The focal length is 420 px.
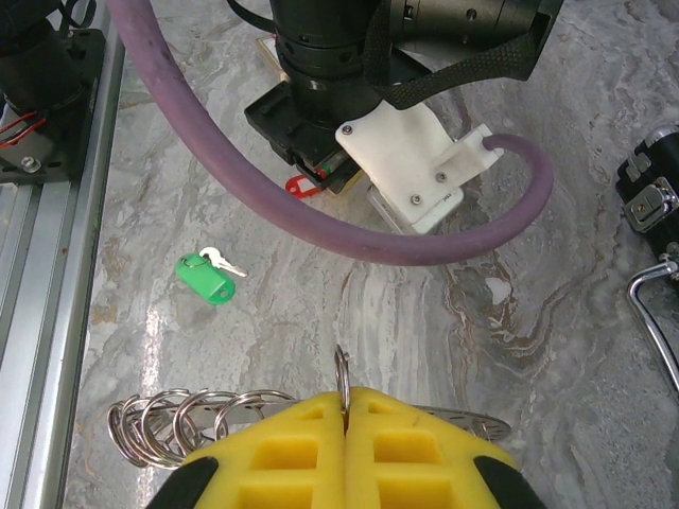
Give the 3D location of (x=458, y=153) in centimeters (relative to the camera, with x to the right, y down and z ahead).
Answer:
(6.3, -5.5, 22.3)

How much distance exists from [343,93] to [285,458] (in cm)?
18.7

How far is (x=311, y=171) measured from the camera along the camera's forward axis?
24.6cm

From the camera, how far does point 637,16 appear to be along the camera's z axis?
1.607ft

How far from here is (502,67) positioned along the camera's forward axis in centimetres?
15.6

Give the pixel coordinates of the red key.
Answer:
(300,187)

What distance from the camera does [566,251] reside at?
1.060 ft

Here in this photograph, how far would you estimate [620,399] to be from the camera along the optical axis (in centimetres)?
26.8

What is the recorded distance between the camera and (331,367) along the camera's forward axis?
0.27m

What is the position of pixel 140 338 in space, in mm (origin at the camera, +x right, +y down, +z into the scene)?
(-136, 57, 279)

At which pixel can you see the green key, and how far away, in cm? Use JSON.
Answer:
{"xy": [205, 280], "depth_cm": 29.5}

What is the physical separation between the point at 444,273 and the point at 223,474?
0.27 metres

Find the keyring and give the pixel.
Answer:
(342, 366)

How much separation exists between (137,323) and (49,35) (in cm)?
24.8

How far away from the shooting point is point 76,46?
411mm

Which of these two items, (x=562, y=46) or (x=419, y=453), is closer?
(x=419, y=453)

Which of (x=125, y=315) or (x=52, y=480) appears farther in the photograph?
(x=125, y=315)

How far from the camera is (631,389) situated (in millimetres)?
272

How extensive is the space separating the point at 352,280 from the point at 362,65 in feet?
0.50

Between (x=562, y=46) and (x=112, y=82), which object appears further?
(x=562, y=46)
